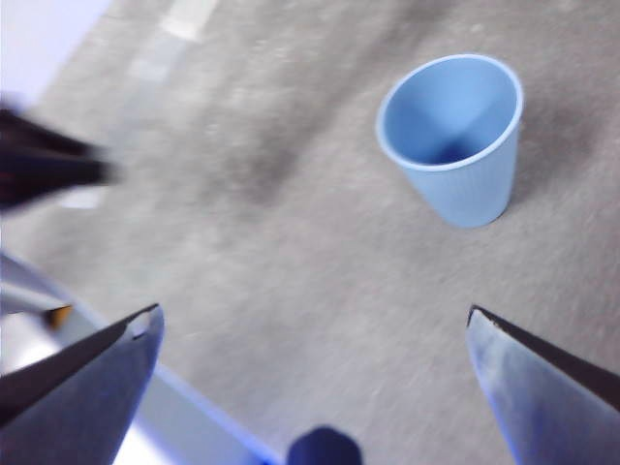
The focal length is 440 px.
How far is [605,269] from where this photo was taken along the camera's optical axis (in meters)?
0.28

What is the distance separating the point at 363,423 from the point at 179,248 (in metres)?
0.26

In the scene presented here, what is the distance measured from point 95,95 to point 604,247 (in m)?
0.69

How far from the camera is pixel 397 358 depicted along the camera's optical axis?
0.32 metres

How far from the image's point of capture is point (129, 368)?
0.09 metres

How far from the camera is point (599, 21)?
0.36 meters

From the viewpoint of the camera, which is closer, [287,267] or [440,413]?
[440,413]

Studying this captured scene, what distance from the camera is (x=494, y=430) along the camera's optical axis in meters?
0.27

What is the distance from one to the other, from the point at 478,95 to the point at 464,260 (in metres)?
0.12

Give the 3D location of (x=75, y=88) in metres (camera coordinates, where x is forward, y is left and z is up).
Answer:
(0.715, 0.395, 0.233)

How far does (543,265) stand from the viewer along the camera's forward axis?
30.0cm

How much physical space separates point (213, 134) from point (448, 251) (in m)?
0.31

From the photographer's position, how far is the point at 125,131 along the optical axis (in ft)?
1.97

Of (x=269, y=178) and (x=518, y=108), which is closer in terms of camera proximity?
(x=518, y=108)

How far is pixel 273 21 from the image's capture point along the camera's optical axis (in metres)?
0.56

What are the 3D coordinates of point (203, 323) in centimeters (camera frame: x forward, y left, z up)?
(40.6, 10.6, -8.5)
